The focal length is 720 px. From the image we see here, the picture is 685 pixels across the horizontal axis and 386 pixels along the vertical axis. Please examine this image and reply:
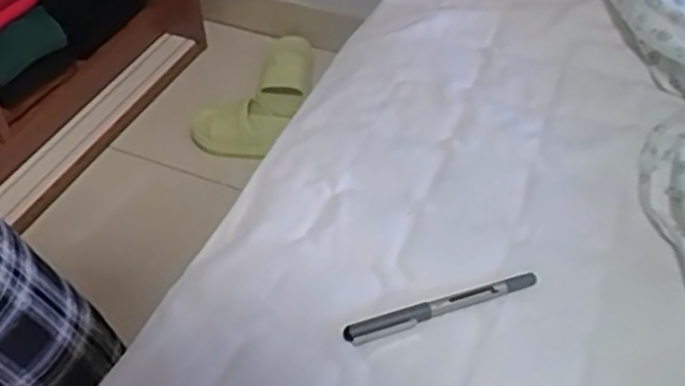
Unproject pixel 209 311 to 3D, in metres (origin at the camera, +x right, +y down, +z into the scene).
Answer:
(-0.092, 0.082, 0.502)

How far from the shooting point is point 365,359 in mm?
463

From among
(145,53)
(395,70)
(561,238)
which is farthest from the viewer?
(145,53)

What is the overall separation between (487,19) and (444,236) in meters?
0.28

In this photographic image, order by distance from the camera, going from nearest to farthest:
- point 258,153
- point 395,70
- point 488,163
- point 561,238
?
point 561,238 → point 488,163 → point 395,70 → point 258,153

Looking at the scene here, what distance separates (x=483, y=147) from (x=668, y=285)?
0.18 metres

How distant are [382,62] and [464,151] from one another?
0.16m

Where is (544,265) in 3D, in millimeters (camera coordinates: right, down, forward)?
(142, 51, 510)

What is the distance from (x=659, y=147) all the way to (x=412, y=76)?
0.22 metres

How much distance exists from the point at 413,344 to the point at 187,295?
16.5 centimetres

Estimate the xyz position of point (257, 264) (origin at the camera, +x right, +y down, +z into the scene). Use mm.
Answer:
(-62, 52, 527)

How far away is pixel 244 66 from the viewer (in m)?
1.67

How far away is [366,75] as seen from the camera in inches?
27.70

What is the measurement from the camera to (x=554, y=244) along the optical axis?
52.4 cm

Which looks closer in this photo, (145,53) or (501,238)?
(501,238)

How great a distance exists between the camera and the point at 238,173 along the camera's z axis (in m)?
1.28

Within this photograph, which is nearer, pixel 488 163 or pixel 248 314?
pixel 248 314

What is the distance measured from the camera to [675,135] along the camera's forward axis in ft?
1.90

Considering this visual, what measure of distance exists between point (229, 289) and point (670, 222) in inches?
12.57

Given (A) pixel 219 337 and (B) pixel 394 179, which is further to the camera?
(B) pixel 394 179

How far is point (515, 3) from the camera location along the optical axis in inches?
29.98

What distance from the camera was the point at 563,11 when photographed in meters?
0.74

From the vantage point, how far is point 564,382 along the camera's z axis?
0.44 m
